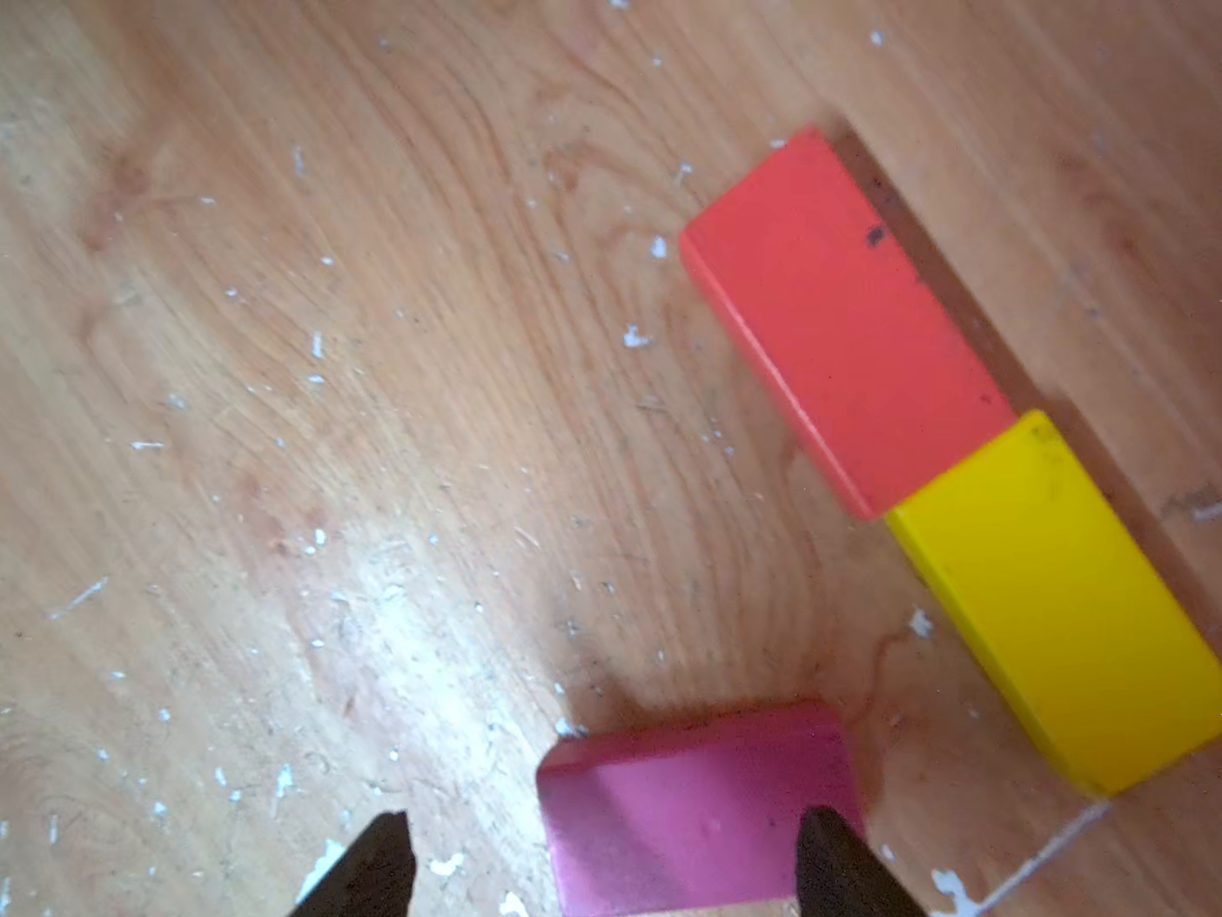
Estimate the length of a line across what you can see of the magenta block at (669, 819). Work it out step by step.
Physical span ~ 6.0 cm
Endpoints: (547, 839), (857, 790)
Span in the image = sqrt((857 - 547)**2 + (839 - 790)**2) = 314 px
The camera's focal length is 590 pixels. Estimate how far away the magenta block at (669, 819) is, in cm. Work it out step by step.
Depth = focal length * physical span / span in the image = 590 * 6.0 / 314 = 11.3 cm
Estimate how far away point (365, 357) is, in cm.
14.1
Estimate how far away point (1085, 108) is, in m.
0.111
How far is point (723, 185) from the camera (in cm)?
12.4
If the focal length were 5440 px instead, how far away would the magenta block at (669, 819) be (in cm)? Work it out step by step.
Depth = focal length * physical span / span in the image = 5440 * 6.0 / 314 = 103.9 cm
